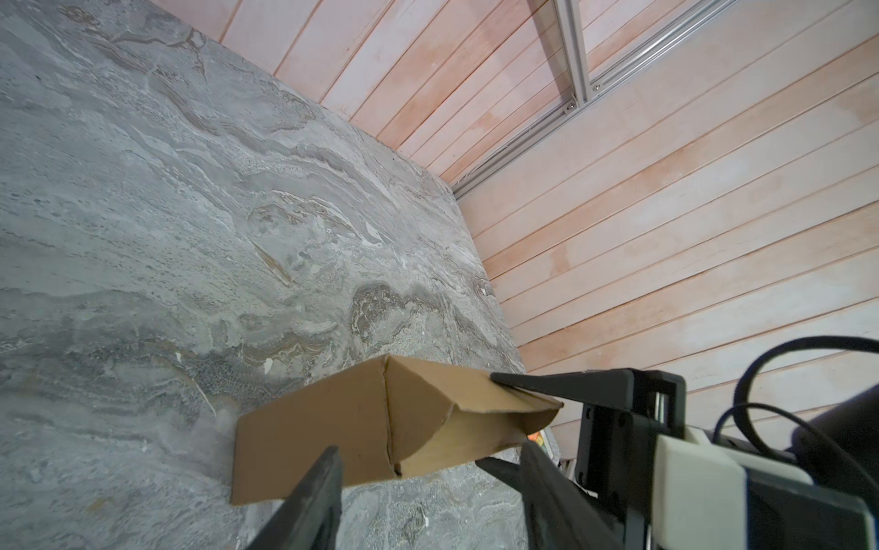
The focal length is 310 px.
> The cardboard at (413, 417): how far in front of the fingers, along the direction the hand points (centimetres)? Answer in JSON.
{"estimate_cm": 3.3}
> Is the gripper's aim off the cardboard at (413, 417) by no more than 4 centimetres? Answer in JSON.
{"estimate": true}
